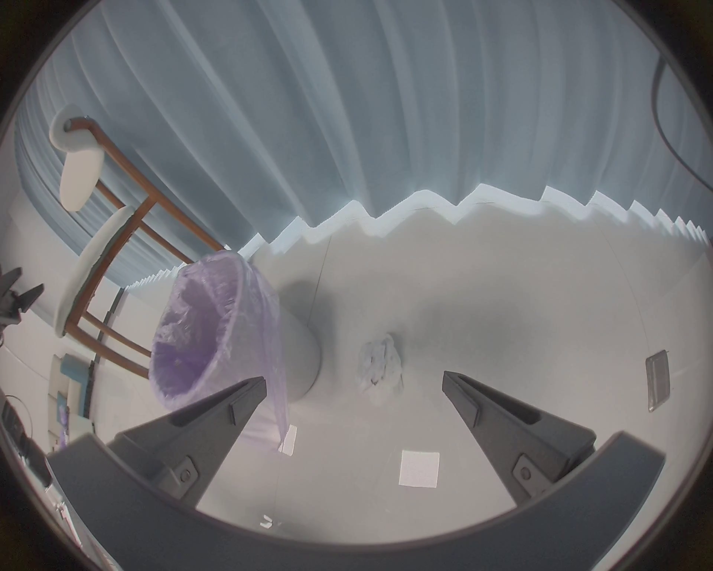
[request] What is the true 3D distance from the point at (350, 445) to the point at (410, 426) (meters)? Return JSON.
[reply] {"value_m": 0.108}
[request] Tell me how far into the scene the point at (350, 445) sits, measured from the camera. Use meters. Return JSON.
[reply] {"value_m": 0.268}
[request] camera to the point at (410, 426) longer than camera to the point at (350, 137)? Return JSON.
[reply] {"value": false}
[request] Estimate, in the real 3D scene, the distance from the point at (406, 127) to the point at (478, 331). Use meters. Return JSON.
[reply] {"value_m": 0.463}
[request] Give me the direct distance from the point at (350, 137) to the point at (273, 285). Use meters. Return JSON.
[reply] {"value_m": 0.440}
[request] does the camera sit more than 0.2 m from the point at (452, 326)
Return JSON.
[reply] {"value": true}
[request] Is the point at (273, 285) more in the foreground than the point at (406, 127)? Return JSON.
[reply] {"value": false}
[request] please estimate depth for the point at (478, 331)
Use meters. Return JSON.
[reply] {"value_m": 0.305}
